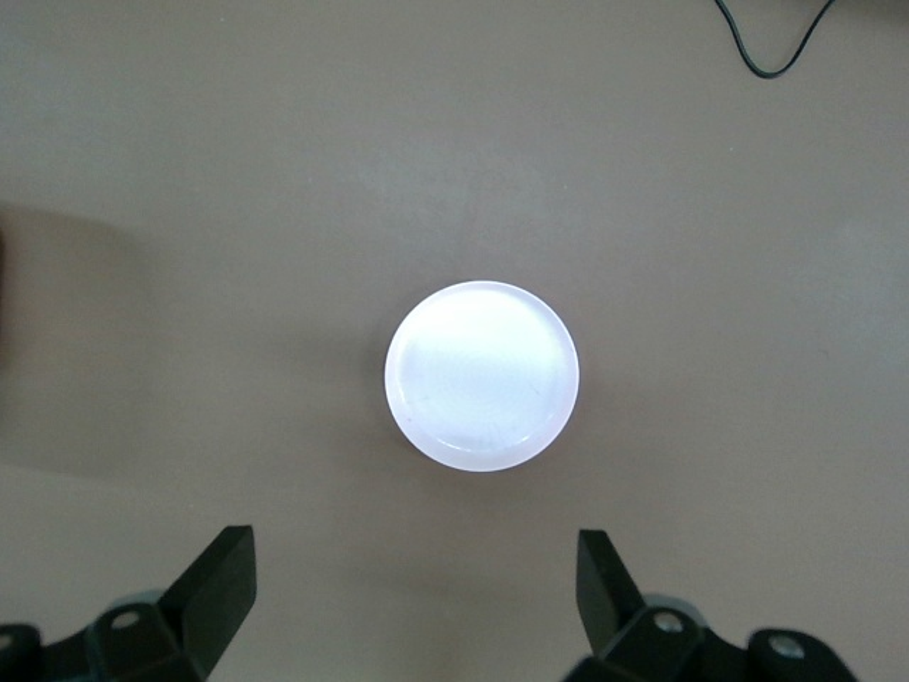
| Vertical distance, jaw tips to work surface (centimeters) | 38 |
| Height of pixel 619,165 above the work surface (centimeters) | 0 |
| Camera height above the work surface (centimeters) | 53 |
